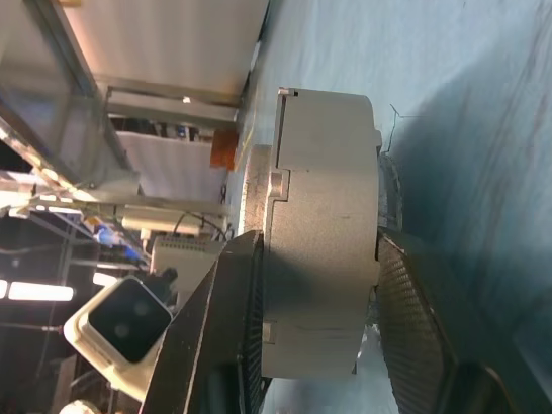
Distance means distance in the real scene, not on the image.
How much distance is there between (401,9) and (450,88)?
0.064 meters

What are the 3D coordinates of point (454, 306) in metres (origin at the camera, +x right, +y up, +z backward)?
(0.030, -0.017, -0.067)

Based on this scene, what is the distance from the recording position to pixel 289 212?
8.9cm

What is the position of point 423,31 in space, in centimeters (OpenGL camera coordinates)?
(5.6, 6.7, -15.1)

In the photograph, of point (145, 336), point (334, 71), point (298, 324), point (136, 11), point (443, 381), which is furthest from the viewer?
point (136, 11)

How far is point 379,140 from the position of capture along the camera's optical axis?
0.100 m

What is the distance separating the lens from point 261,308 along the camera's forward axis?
7.9cm

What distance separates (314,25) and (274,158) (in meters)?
0.287

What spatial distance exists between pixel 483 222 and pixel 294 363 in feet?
0.194

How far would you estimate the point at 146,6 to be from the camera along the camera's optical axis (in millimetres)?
784

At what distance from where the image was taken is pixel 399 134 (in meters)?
0.158

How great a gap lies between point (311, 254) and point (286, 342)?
25 millimetres

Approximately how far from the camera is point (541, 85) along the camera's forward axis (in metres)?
0.090

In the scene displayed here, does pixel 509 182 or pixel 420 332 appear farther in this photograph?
pixel 509 182

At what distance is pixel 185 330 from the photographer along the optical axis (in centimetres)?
6.8

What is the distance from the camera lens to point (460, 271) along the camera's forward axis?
10.7 cm

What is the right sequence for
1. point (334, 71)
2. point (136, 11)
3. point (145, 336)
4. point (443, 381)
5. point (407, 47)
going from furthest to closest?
point (136, 11), point (334, 71), point (145, 336), point (407, 47), point (443, 381)

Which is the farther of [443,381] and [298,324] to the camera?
[298,324]

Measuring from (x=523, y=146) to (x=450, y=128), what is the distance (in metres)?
0.033

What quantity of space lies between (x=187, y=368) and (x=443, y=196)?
9.2cm

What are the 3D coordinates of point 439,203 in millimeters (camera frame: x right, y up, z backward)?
(50, 1, -122)

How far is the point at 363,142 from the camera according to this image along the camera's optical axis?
0.096 m
